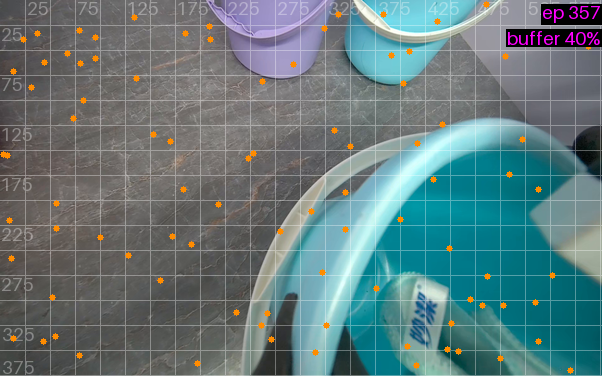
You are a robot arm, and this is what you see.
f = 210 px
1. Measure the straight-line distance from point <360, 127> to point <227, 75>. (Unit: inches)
My estimate is 9.5 inches.
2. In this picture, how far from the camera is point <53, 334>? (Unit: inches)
I'd say 8.2 inches.
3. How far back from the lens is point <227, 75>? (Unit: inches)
About 14.1 inches.
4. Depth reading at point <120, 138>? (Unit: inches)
The depth is 11.4 inches.
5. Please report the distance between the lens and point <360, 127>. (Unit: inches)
Estimated at 14.5 inches.
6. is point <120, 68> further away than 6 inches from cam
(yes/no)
Yes
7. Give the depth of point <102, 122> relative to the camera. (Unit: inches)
It's 11.5 inches away.
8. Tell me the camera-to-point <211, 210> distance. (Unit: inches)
Roughly 10.9 inches.
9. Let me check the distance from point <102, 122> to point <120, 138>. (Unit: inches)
Looks like 1.4 inches.
